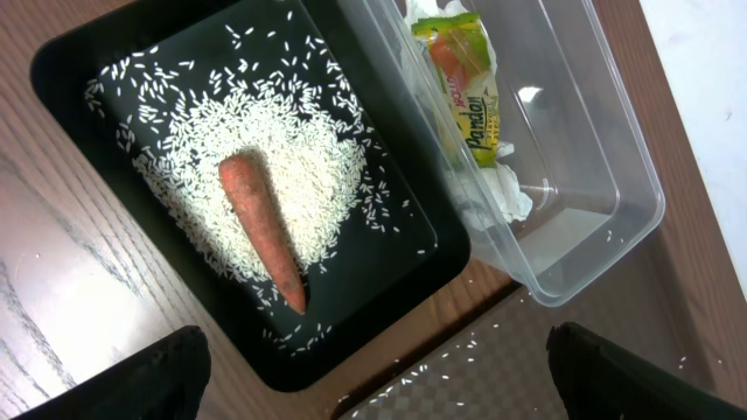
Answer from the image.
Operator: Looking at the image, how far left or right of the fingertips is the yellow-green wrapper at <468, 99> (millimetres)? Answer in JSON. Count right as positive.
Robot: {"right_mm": 70}
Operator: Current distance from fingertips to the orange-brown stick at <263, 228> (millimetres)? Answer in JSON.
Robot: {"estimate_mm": 191}
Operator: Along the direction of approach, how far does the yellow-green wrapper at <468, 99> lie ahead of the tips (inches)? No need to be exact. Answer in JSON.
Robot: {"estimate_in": 9}
